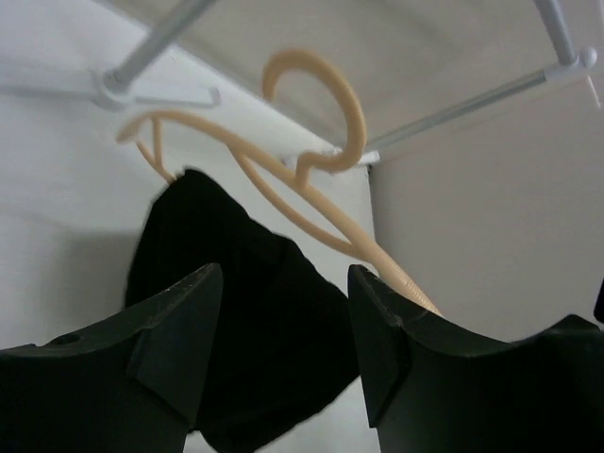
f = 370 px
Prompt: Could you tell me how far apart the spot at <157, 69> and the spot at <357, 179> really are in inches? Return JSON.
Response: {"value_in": 21.2}

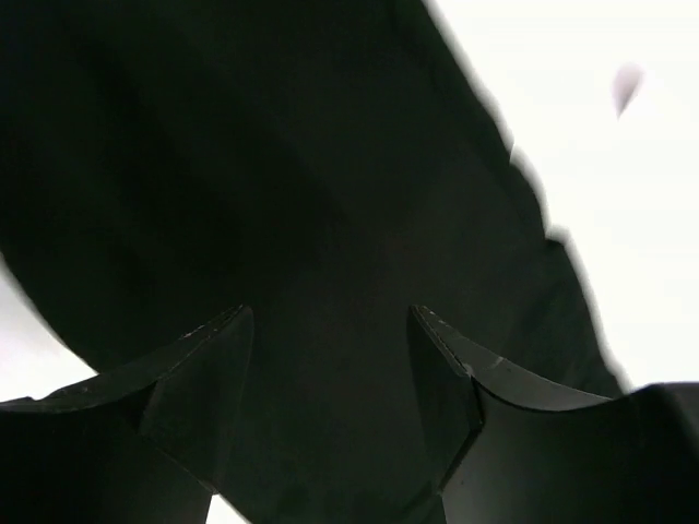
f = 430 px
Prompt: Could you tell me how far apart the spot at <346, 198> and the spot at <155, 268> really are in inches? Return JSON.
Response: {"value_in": 3.7}

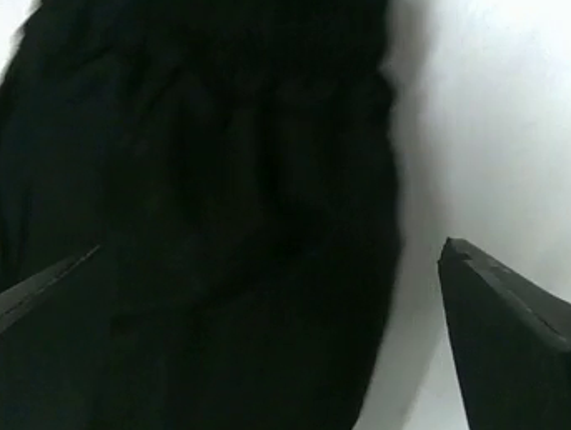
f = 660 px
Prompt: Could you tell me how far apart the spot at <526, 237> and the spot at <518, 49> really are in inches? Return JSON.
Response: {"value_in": 2.5}

